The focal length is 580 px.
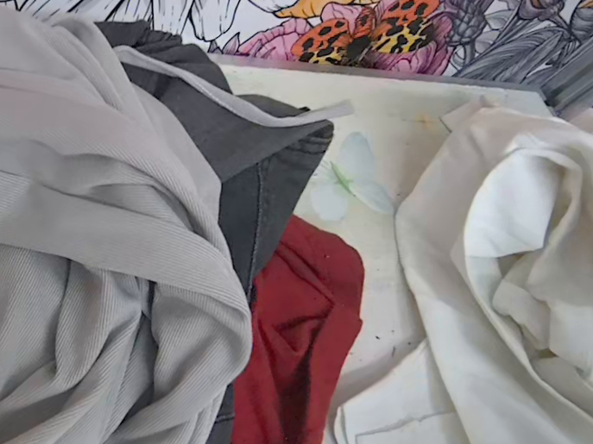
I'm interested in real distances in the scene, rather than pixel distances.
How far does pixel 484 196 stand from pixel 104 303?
0.360 meters

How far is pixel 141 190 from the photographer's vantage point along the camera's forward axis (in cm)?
21.2

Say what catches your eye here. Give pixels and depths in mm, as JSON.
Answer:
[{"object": "light grey garment", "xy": [31, 280], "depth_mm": 206}]

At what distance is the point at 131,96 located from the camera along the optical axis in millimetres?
268

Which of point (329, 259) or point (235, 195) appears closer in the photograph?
point (235, 195)

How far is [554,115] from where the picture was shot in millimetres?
817

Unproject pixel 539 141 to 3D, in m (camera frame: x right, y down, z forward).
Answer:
(0.155, -0.051, 0.501)

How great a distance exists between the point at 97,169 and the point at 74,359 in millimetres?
67

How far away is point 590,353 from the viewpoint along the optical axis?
488 millimetres

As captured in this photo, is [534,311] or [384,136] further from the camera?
[384,136]

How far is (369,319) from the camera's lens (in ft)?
1.587

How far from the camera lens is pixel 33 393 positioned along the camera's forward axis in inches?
7.68

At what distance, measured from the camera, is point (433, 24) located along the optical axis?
671mm

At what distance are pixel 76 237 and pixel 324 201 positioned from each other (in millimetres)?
332

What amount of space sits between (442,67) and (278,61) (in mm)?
209

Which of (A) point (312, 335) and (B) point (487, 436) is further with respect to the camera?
(B) point (487, 436)

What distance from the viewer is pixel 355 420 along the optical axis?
0.427 metres

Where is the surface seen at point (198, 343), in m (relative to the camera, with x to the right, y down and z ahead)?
(-0.038, 0.044, 0.227)
